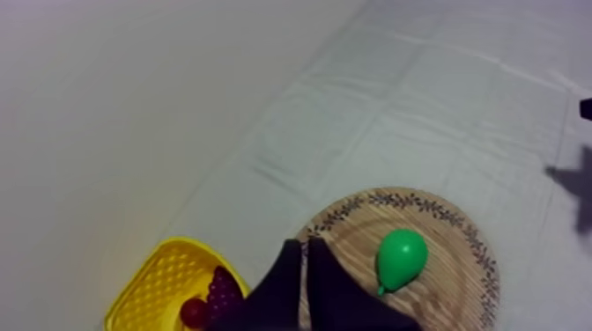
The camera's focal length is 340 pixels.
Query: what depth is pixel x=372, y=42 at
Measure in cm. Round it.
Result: Around 72 cm.
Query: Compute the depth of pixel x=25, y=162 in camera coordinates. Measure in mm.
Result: Around 357 mm.
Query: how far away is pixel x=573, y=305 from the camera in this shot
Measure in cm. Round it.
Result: Around 33 cm.
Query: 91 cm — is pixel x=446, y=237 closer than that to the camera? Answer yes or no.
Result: Yes.
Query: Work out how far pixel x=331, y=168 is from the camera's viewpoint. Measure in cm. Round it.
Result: Around 60 cm.
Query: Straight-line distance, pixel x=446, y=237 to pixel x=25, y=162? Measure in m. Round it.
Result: Around 0.60 m.
